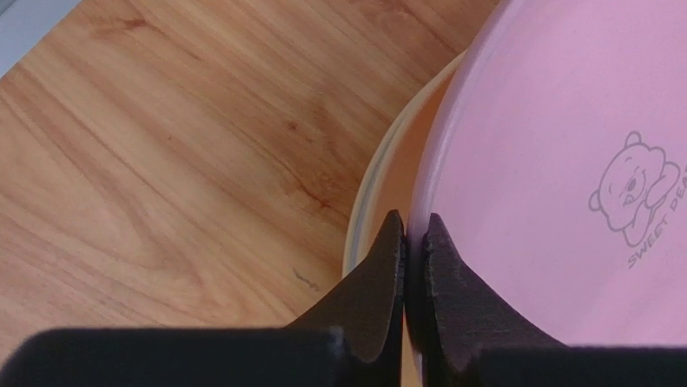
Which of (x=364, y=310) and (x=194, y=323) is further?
(x=194, y=323)

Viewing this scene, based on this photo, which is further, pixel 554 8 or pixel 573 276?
pixel 573 276

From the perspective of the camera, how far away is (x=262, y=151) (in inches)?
8.85

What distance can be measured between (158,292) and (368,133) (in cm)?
9.9

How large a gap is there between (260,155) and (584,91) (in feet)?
0.405

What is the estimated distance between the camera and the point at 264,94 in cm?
22.5

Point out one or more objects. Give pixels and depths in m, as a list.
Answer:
- pink plate (664, 100): 0.169 m

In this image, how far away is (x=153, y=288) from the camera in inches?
8.48

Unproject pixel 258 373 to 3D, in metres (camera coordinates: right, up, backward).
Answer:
(-0.005, -0.010, -0.034)

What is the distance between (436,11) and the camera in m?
0.243

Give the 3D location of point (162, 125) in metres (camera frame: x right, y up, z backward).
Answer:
(-0.065, 0.025, -0.216)

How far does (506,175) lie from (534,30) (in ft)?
0.133

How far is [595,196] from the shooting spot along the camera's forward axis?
17.3cm

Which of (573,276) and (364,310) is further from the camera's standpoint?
(573,276)

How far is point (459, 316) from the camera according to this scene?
0.082m

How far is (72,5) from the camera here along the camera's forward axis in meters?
0.211

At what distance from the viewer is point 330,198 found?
231mm

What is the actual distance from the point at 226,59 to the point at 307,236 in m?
0.075
